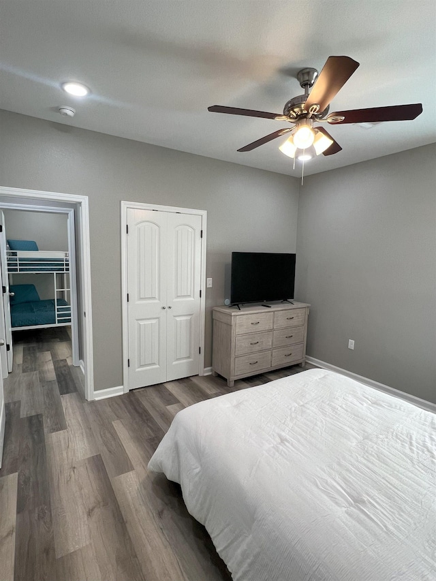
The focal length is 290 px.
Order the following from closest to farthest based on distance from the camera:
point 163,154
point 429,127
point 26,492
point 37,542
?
1. point 37,542
2. point 26,492
3. point 429,127
4. point 163,154

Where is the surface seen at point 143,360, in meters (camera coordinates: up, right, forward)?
(-0.79, -0.84, 3.26)

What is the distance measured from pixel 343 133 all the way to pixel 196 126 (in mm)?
1316

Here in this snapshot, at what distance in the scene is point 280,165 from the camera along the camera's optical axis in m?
3.65

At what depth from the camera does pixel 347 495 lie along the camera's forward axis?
111cm

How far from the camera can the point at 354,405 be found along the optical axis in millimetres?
1773

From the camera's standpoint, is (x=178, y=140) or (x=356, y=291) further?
(x=356, y=291)

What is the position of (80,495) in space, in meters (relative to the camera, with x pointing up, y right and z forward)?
(-1.28, -0.86, 1.81)

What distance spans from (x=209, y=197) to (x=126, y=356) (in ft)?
6.73

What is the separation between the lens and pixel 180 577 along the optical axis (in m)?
1.36

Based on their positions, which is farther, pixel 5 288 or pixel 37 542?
pixel 5 288

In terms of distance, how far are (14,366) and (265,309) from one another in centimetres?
338

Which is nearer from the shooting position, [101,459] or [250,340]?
[101,459]

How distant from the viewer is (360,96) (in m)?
2.05

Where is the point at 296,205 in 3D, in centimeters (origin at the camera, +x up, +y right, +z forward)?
(125, 116, 426)

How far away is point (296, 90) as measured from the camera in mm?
2016

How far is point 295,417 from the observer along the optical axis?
1.62 metres

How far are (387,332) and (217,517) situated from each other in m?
2.77

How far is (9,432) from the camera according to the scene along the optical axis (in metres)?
2.42

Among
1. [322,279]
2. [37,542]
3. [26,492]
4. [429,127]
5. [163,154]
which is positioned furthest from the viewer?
[322,279]

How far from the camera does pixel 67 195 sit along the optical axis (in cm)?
265

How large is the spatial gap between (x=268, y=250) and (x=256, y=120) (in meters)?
1.90

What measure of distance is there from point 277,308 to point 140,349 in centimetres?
169
